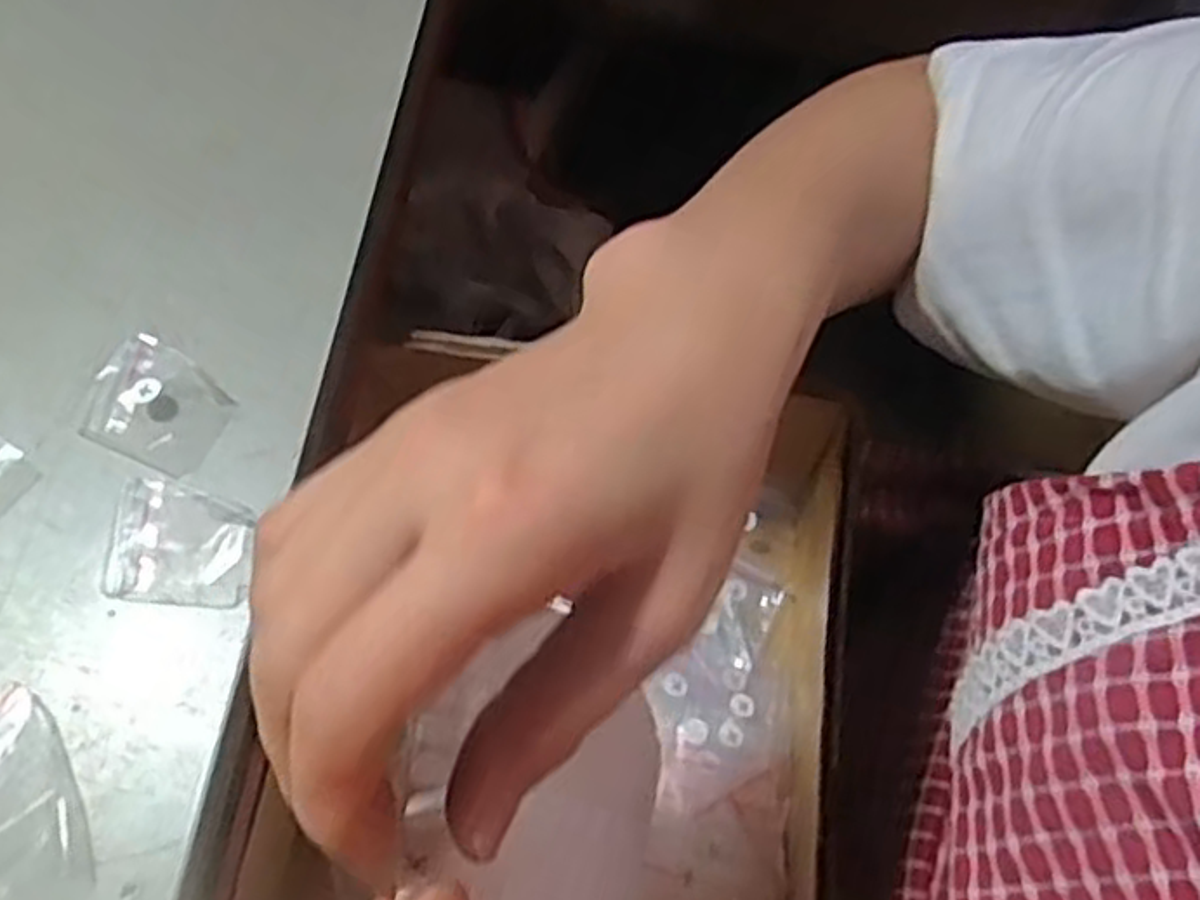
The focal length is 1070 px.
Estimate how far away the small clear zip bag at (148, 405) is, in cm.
35.7
